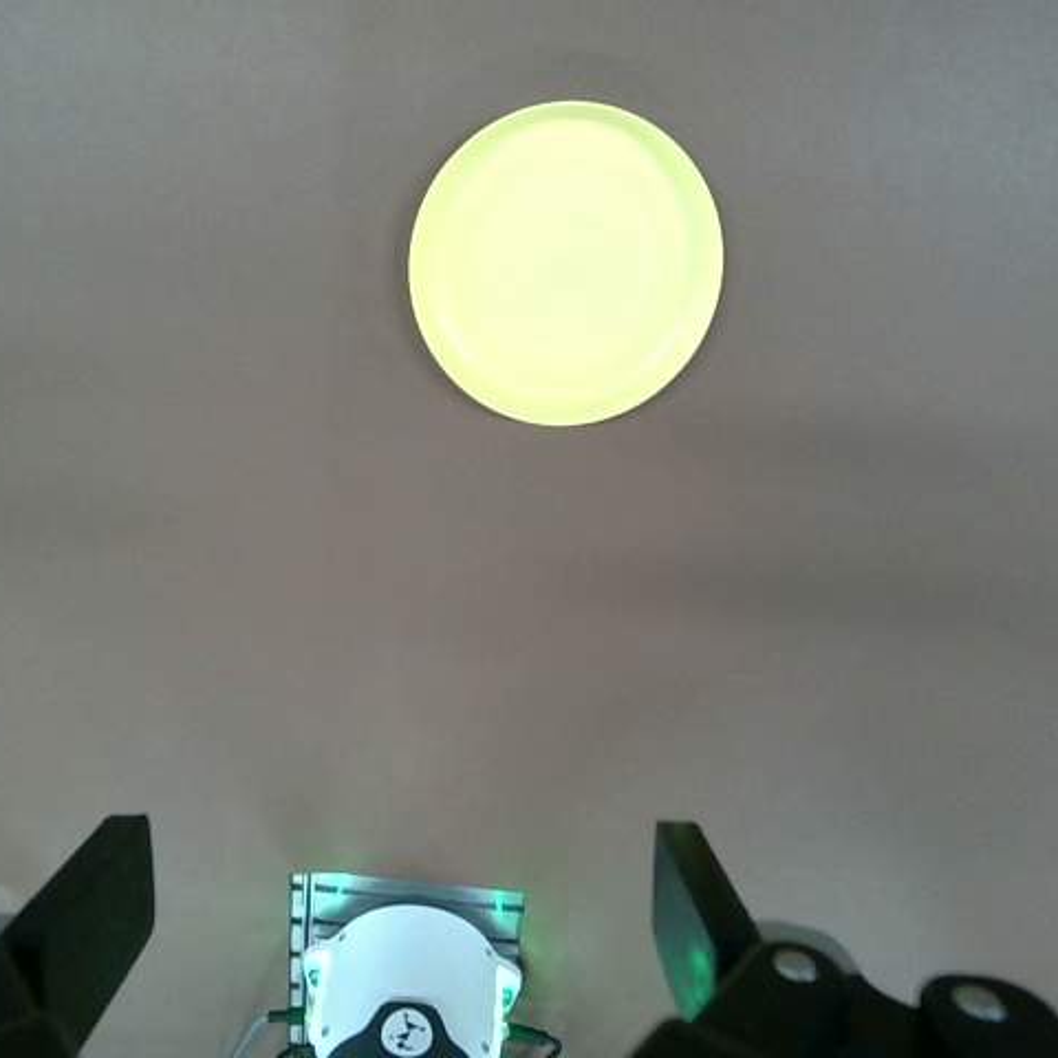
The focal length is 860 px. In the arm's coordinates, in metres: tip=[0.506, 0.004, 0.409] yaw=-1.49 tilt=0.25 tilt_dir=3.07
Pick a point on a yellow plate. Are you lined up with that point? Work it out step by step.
Yellow plate: at (567, 232)
Going straight down, the gripper lands at: (467, 397)
Error right in the image ≈ 0.061 m
Error up in the image ≈ 0.100 m
Image right, in the arm's axes = (cos(yaw), sin(yaw)) = (cos(-1.49), sin(-1.49)) = (0.081, -0.997)
Image up, in the arm's axes = (-sin(yaw), cos(yaw)) = (0.997, 0.081)
Move = error right × image right + error up × image up = 0.061 × (0.081, -0.997) + 0.100 × (0.997, 0.081) = (0.105, -0.053) m
Goal = tip + move = (0.506, 0.004) + (0.105, -0.053) = (0.611, -0.049) m
Distance to move = √(0.105² + (-0.053)²) = 0.118 m
Lined up (within 0.02 m)? 0.118 ≥ 0.02, so no
